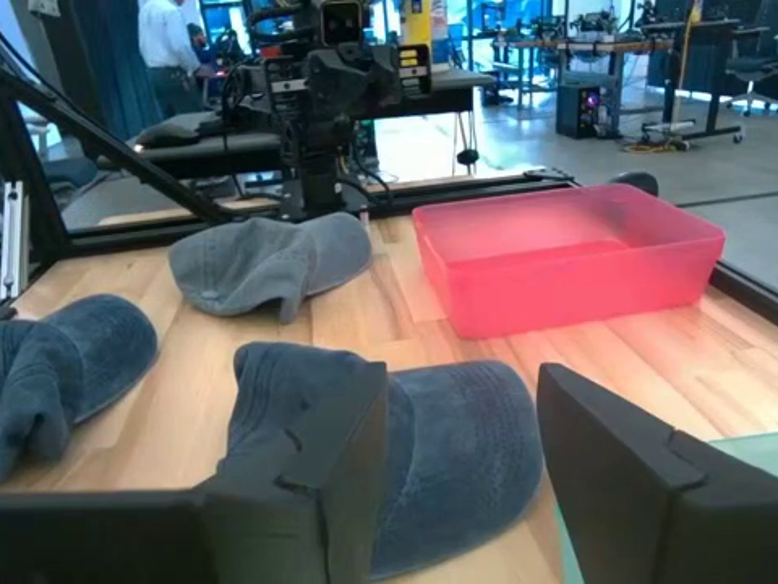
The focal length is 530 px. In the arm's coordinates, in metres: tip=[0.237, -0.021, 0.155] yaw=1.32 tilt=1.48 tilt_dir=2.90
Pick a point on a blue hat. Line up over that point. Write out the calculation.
Blue hat: at (13, 382)
Spot straight below the gripper: below the picture
Error right in the picture ≈ -0.275 m
Error up in the picture ≈ 0.178 m
Picture right, in the arm's axes = (cos(yaw), sin(yaw)) = (cos(1.32), sin(1.32)) = (0.248, 0.969)
Picture up, in the arm's axes = (-sin(yaw), cos(yaw)) = (-0.969, 0.248)
Move = error right × picture right + error up × picture up = -0.275 × (0.248, 0.969) + 0.178 × (-0.969, 0.248) = (-0.241, -0.222) m
Target = tip + move = (0.237, -0.021) + (-0.241, -0.222) = (-0.004, -0.243) m
Length of the move = √((-0.241)² + (-0.222)²) = 0.328 m
Already lined up (within 0.02 m)? 0.328 ≥ 0.02, so no
